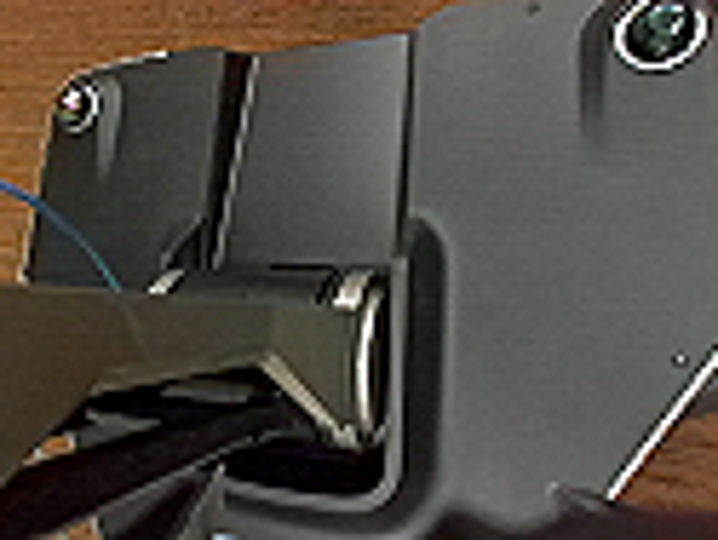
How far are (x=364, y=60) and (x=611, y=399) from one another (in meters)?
0.356

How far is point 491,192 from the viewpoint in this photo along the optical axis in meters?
0.407

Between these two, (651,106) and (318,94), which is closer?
(651,106)

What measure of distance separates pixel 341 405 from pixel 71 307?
199 mm

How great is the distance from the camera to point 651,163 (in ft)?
1.271

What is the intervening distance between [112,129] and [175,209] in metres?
0.126

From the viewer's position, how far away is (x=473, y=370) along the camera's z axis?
387 mm

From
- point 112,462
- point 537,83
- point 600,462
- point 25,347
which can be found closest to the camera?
point 25,347

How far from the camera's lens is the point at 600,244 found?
0.390 meters

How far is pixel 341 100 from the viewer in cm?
49.4

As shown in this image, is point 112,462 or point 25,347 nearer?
point 25,347

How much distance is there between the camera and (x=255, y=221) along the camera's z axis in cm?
49.3

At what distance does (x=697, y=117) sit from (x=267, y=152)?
0.346m

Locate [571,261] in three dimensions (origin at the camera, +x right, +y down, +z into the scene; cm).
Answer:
(15.3, -0.6, 39.2)

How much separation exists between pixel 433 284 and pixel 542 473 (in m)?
0.151

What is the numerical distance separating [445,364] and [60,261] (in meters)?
0.404

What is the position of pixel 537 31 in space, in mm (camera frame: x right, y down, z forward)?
(137, -186, 419)

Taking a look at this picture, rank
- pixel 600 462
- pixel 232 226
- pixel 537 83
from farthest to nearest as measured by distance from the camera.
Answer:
pixel 232 226
pixel 537 83
pixel 600 462

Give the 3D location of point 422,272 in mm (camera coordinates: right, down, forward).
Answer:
(47, 2, 403)

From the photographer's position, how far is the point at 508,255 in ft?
1.307

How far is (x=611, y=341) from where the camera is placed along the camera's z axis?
0.380 meters

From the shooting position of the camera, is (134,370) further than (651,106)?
No

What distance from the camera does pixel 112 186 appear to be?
0.512 meters
